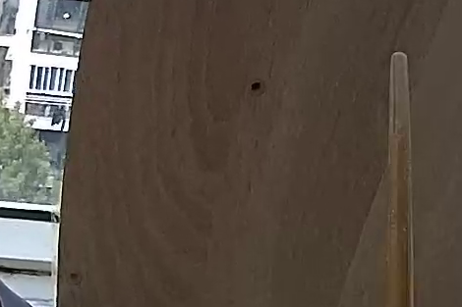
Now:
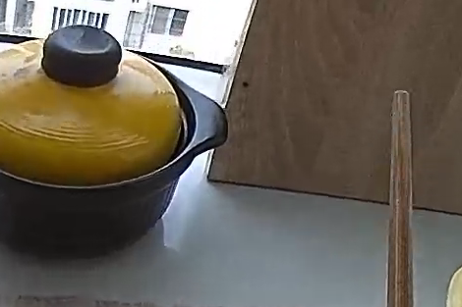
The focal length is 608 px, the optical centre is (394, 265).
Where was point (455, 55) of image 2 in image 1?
[350, 208]
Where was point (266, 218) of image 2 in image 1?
out of view
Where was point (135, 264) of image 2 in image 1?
out of view
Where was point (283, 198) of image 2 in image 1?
out of view
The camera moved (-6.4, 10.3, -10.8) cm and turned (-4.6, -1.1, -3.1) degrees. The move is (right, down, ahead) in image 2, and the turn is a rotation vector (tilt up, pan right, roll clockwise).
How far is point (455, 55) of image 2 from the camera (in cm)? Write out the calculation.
Match in image 1: (350, 208)
Lens distortion: too large to triangulate
Depth by eye ≈ 45.4 cm
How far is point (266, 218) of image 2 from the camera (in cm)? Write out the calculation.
Match in image 1: out of view, so can't triangulate
Depth by eye ≈ 45.5 cm
